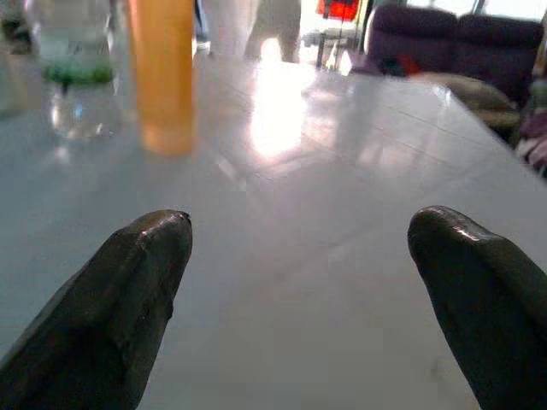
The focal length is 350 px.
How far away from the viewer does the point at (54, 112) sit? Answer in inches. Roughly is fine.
13
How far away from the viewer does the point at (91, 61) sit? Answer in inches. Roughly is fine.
12
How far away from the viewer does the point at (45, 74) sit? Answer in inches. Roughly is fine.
12
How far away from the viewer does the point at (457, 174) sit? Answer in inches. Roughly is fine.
14
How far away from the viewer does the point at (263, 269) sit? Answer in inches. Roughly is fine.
8
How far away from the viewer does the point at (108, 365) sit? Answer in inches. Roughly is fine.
2
